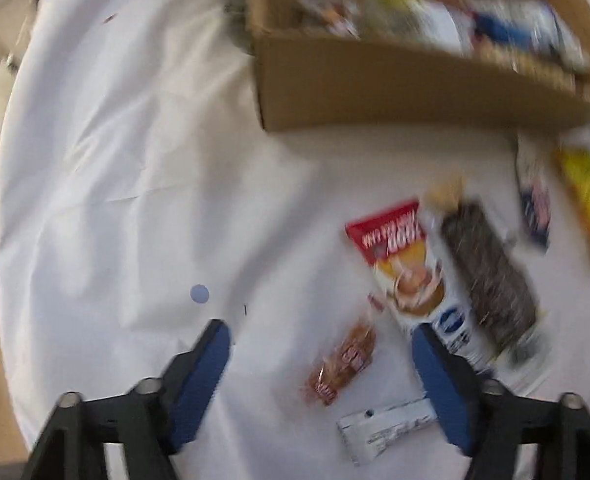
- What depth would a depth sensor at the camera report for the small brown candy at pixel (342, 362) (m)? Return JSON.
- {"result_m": 0.144}
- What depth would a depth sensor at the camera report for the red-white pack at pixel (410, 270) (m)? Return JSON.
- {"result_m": 0.145}
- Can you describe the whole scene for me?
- Several small wrapped items are scattered on a wrinkled white cloth, including a red and white packet with a picture on it and a dark one beside it. A brown cardboard box filled with more colourful things sits at the top. Two dark gripper fingers reach in from the bottom of the view.
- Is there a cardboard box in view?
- Yes, part of a brown cardboard box is visible at the top.
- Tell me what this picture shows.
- A gripper is held over a white cloth strewn with small colourful packets, next to a filled cardboard box.
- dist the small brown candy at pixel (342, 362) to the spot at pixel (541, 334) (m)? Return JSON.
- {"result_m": 0.138}
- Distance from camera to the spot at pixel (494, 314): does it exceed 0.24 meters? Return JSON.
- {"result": false}
